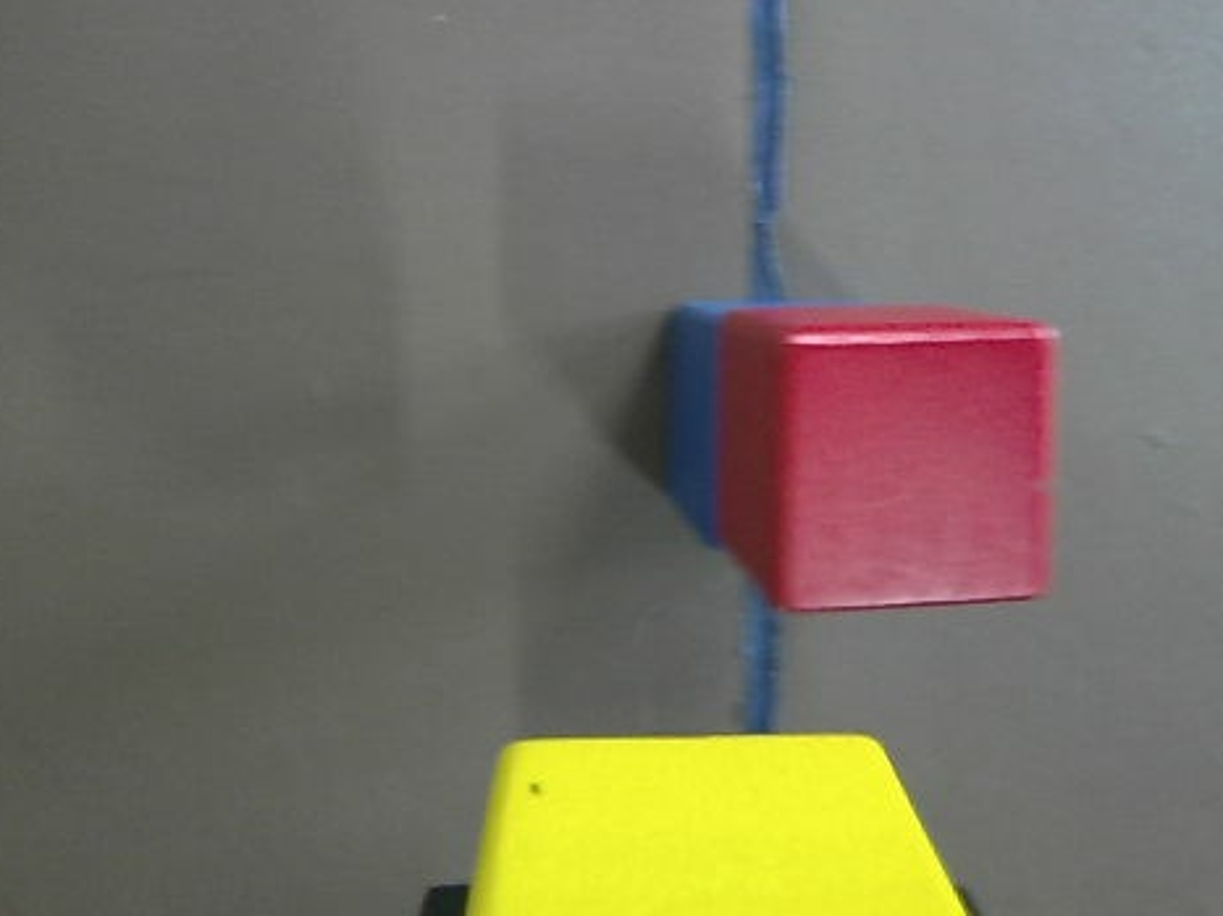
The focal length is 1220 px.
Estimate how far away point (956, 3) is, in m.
0.310
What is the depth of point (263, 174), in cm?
29.1
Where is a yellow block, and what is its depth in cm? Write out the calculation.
Location: (678, 849)
Edges: (486, 825), (919, 825)
Size in the image = 919 - 486 = 433 px
Physical size ≈ 5.1 cm
Depth = focal length * physical size / size in the image = 1220 * 5.1 / 433 = 14.4 cm
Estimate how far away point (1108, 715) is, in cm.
32.7
